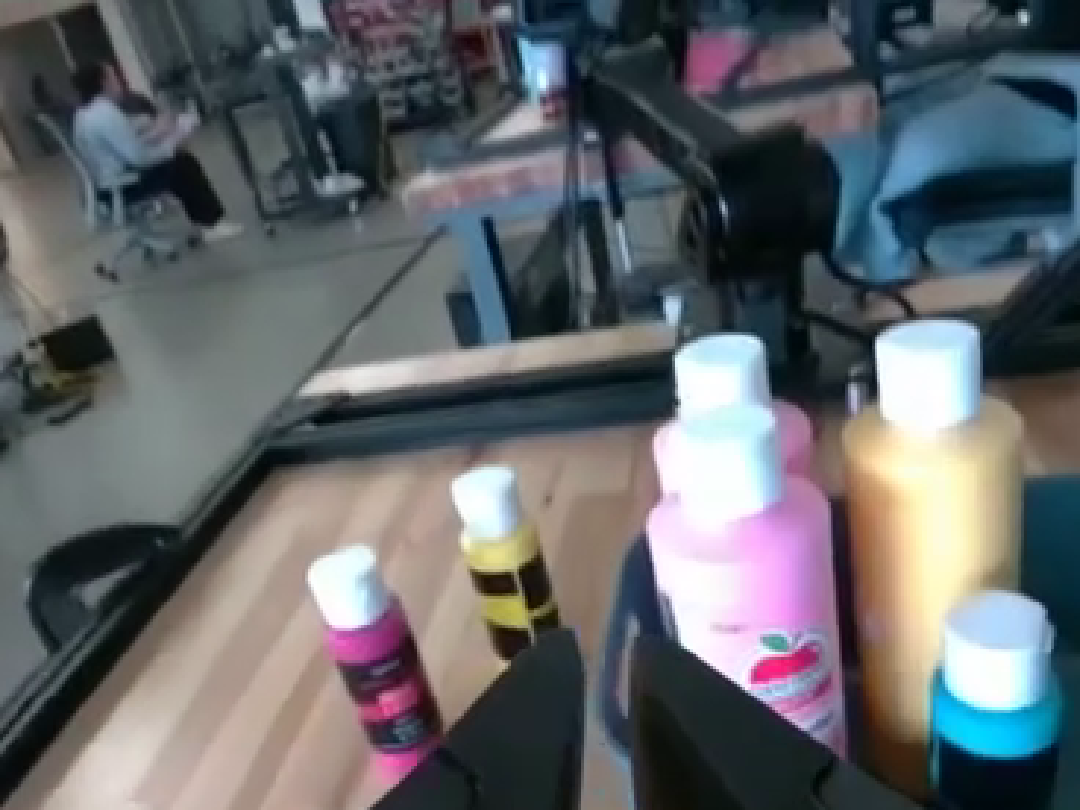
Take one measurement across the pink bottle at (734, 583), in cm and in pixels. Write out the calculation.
Real size ≈ 4.5 cm
Edge pixels: (663, 589), (832, 576)
Size in the image = √((832 - 663)² + (589 - 576)²) = 169 px
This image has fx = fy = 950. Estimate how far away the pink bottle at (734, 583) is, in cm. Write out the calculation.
Distance from the camera = focal length × real size / size in the image = 950 × 4.5 / 169 = 25.3 cm
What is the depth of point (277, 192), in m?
5.641
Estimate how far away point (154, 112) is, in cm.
484.9
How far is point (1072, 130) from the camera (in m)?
1.753
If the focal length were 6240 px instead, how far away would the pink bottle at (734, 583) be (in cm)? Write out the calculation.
Distance from the camera = focal length × real size / size in the image = 6240 × 4.5 / 169 = 166.2 cm
